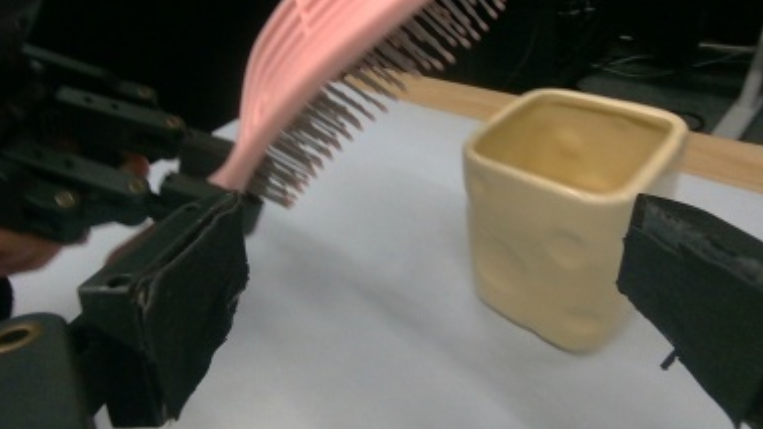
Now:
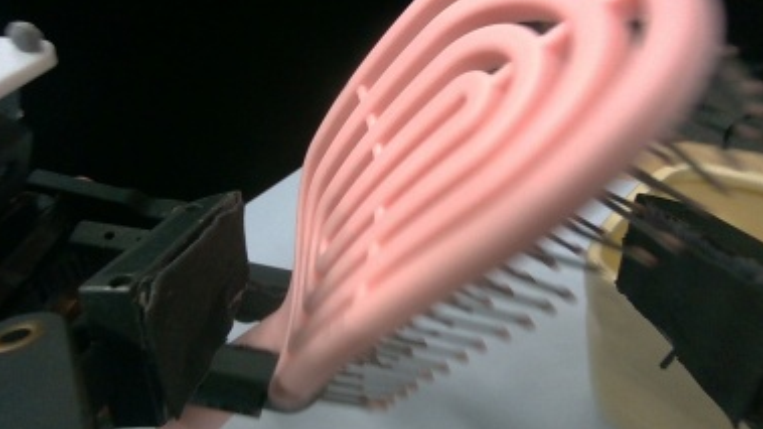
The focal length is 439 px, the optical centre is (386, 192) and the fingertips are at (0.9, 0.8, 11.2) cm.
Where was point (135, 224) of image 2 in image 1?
[108, 94]
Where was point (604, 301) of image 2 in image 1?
[474, 181]
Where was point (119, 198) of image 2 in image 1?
[95, 73]
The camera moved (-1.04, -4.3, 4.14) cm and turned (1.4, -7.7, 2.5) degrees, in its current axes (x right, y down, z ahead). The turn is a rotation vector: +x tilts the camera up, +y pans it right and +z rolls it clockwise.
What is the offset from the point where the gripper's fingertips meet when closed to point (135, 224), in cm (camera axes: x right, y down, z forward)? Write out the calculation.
In image 1: (108, 94)
Lens distortion: small
Without the rotation = (108, 94) rotated by (-1.4, 7.7, -2.5) degrees = (182, 122)
Disparity in y = 122 − 224 = -102 px
Pixels from centre = 122 − 192 = -70 px
Depth = (focal length × move down − pixels from centre × move ahead) ÷ disparity = (439 × (-4.3) − (-70) × 4.14) ÷ (-102) = (-1887.7 − (-289.8)) ÷ (-102) = -1597.9 ÷ (-102) = 15.7 cm
Right of the camera = (x − centre x) × depth ÷ focal length = (135 − 386) × 15.7 ÷ 439 = -9.0 cm
Down from the camera = (y − centre y) × depth ÷ focal length = (224 − 192) × 15.7 ÷ 439 = 1.1 cm
Offset = (right, down, depth) − fingertips = (-9.0, 1.1, 15.7) − (0.9, 0.8, 11.2) = (-9.9, 0.3, 4.5) cm
If I closed now, would that point be between the fingertips? no
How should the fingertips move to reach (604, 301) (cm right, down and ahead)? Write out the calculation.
In image 1: (474, 181)
Lens distortion: small
Without the rotation = (474, 181) rotated by (-1.4, 7.7, -2.5) degrees = (537, 186)
Disparity in y = 186 − 301 = -115 px
Pixels from centre = 186 − 192 = -6 px
Depth = (focal length × move down − pixels from centre × move ahead) ÷ disparity = (439 × (-4.3) − (-6) × 4.14) ÷ (-115) = (-1887.7 − (-24.84)) ÷ (-115) = -1862.86 ÷ (-115) = 16.2 cm
Right of the camera = (x − centre x) × depth ÷ focal length = (604 − 386) × 16.2 ÷ 439 = 8.0 cm
Down from the camera = (y − centre y) × depth ÷ focal length = (301 − 192) × 16.2 ÷ 439 = 4.0 cm
Offset = (right, down, depth) − fingertips = (8.0, 4.0, 16.2) − (0.9, 0.8, 11.2) = (7.1, 3.2, 5.0) cm
If I closed now, would that point be between the fingertips? no
